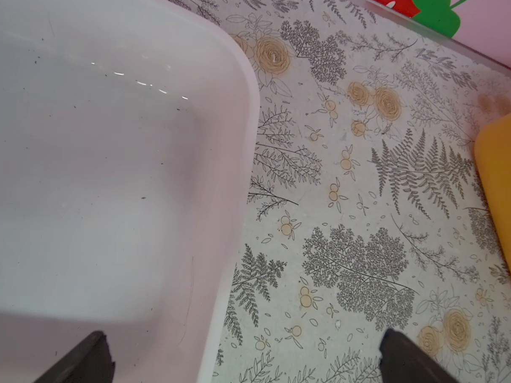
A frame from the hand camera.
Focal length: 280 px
Viewed through the wrist-mounted camera, the shallow white plastic tray at (55, 104) is displaced vertically from the gripper's boresight by 1.5 inches up.
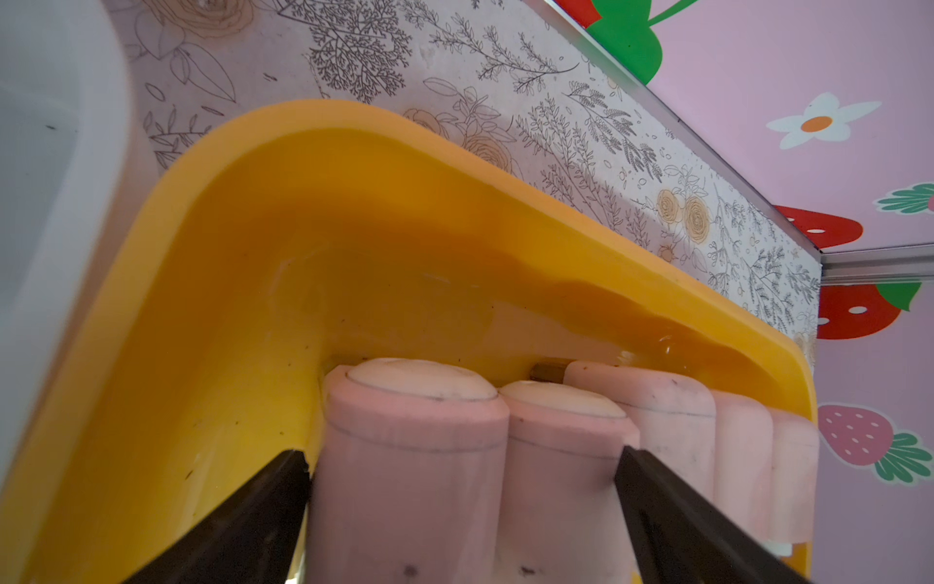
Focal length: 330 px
Viewed through the wrist-mounted camera, the yellow tray at (481, 264) is displaced vertically from the gripper's boresight by 0.8 inches up.
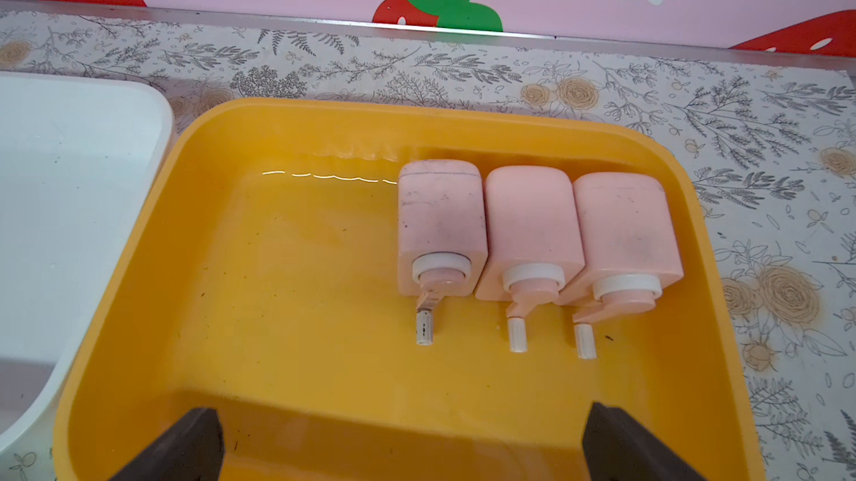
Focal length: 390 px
Viewed through the wrist-mounted camera, the yellow tray at (405, 453) is displaced vertically from the gripper's boresight by 6.0 inches down.
